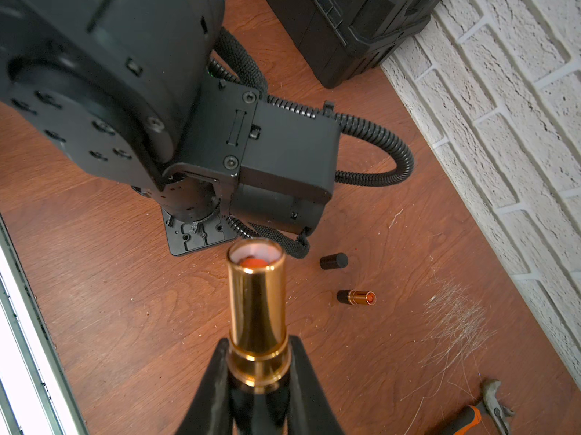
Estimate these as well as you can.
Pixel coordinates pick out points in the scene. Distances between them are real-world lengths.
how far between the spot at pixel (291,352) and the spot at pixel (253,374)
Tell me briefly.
They're about 1.8 cm apart.
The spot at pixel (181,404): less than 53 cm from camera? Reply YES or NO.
YES
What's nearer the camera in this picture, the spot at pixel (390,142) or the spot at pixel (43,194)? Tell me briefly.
The closer one is the spot at pixel (390,142).
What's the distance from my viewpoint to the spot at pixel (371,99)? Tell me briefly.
Roughly 53.1 cm from the viewpoint.
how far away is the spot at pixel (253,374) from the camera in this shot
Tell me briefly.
The camera is 6.9 cm from the spot at pixel (253,374).
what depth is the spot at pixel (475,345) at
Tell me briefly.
I'd say 48.3 cm.
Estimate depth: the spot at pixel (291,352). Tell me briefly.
About 8.4 cm from the camera.
